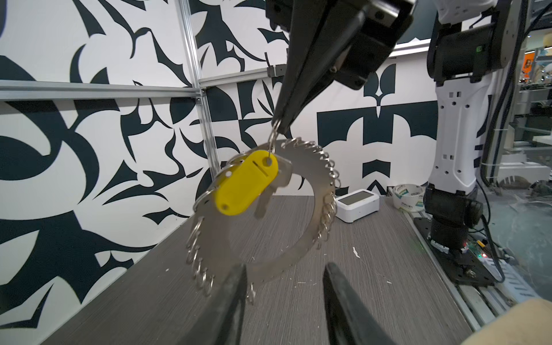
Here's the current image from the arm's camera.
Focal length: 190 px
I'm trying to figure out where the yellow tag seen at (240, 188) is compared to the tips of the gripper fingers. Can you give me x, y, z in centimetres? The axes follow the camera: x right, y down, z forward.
(-2.7, -3.6, 3.3)
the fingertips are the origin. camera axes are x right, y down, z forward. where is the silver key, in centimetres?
(0.1, -4.1, 4.6)
